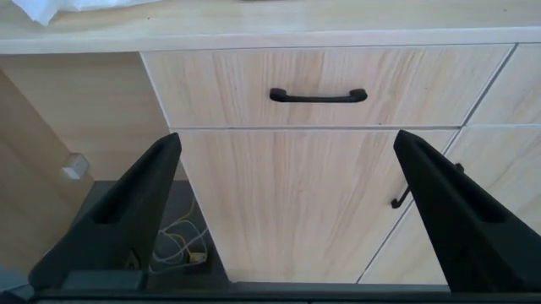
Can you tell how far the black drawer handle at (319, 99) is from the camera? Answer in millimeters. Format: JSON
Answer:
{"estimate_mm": 383}
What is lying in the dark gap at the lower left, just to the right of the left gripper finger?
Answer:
Some tangled pale cables
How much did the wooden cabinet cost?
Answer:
The photo doesn't show what the cabinet cost, so I can't tell.
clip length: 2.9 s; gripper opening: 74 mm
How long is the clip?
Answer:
The clip is 2.9 s long.
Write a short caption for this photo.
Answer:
A gripper faces light wood-grain cabinets with black handles.
